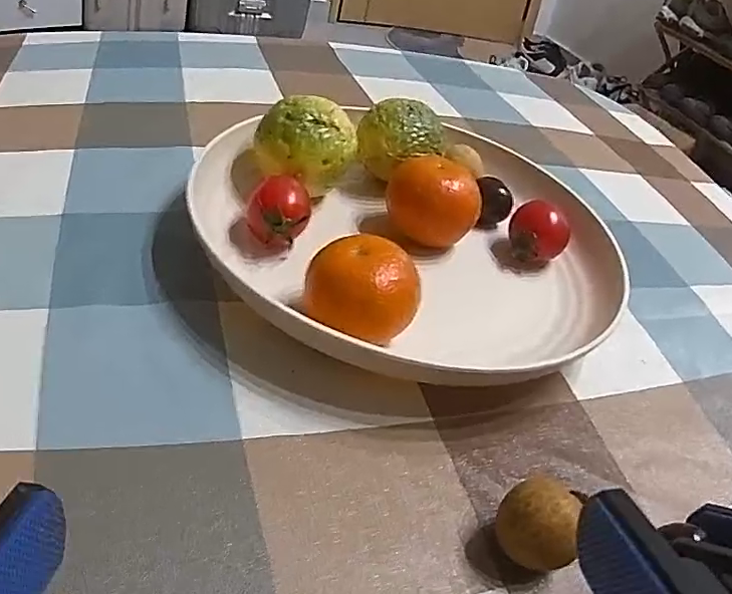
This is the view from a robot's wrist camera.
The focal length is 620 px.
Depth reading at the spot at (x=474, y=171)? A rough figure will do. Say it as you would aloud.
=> Thirty-nine centimetres.
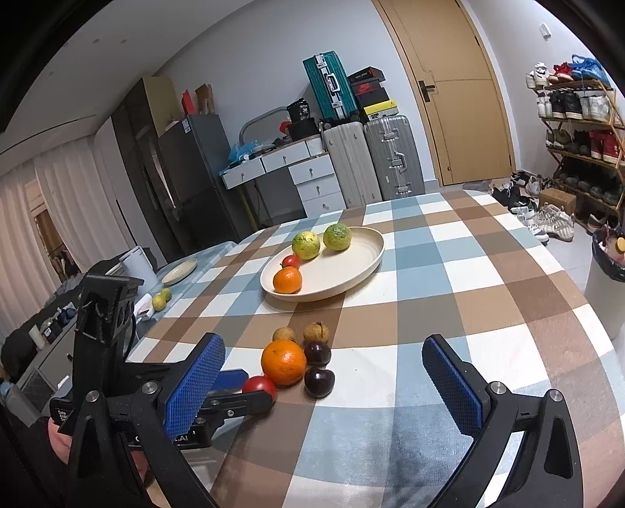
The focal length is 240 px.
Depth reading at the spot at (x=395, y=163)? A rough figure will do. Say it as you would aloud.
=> One hundred ninety-two centimetres.
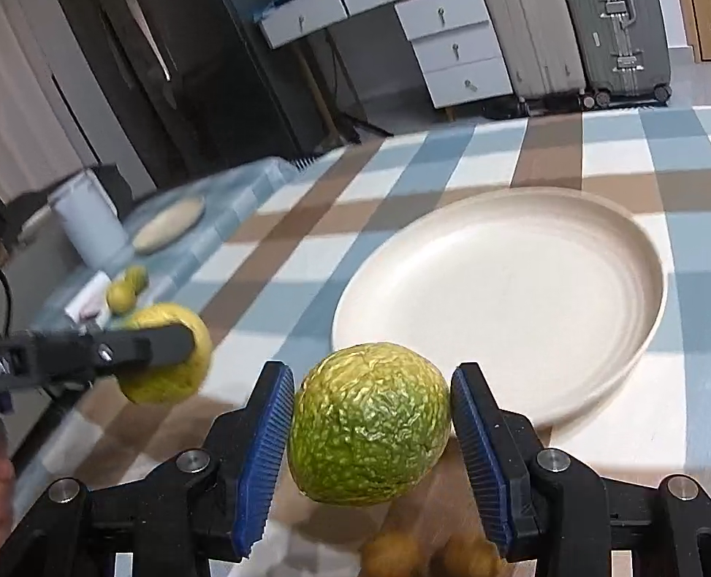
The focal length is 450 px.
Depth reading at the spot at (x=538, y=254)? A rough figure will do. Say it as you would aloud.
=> Thirty-two centimetres.
